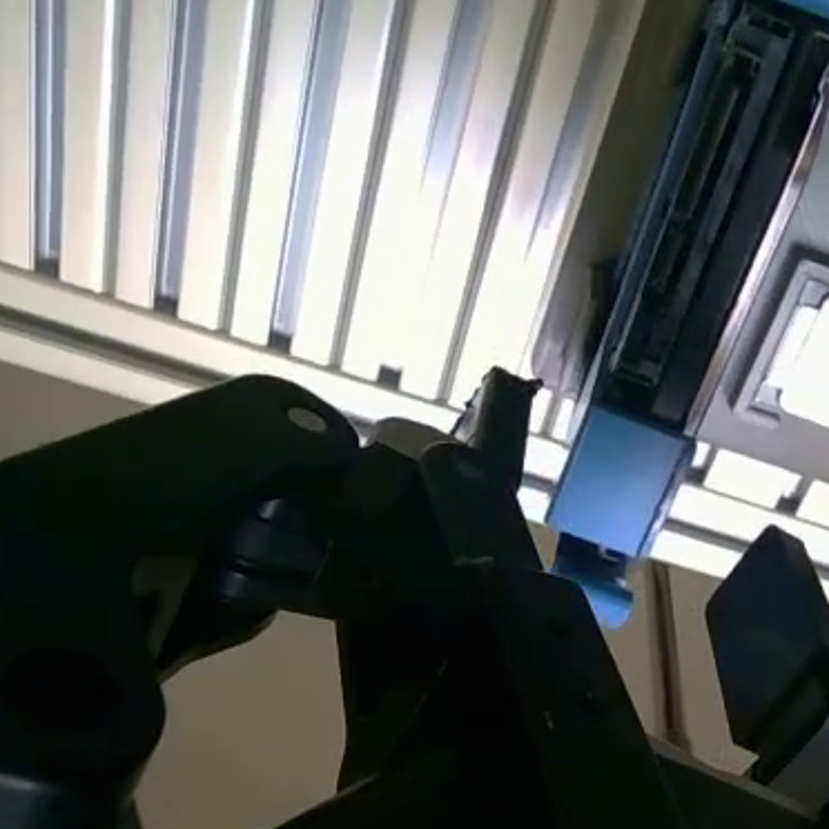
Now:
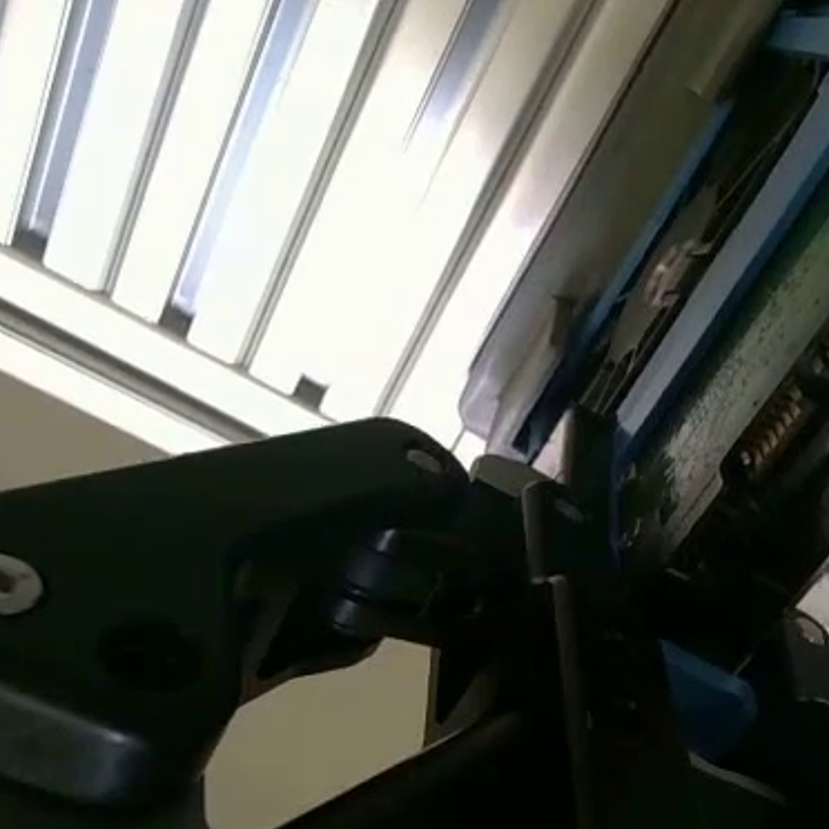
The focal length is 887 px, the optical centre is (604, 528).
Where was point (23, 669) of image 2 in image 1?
on the gripper
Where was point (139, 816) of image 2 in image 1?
on the gripper
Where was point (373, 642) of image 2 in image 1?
on the gripper
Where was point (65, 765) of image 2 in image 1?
on the gripper
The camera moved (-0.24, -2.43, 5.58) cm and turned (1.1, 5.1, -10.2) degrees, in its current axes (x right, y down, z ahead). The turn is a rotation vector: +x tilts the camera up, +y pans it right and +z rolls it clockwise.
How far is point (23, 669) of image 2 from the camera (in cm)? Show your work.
Match in image 1: it moves with the camera, so can't triangulate
Depth by eye ≈ 6.3 cm
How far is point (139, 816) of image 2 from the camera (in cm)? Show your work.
Match in image 1: it moves with the camera, so can't triangulate
Depth by eye ≈ 6.6 cm
